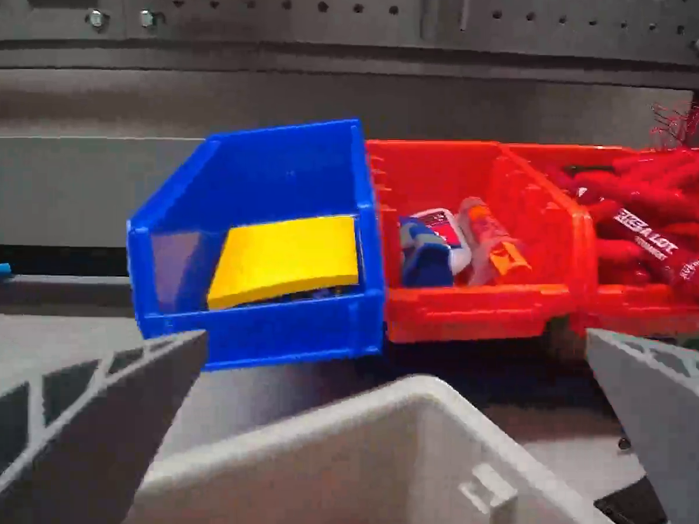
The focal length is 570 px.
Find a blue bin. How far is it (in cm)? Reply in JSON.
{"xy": [284, 172], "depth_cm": 39.7}
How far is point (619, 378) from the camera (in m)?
0.097
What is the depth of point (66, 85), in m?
0.487
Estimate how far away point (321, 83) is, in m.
0.515
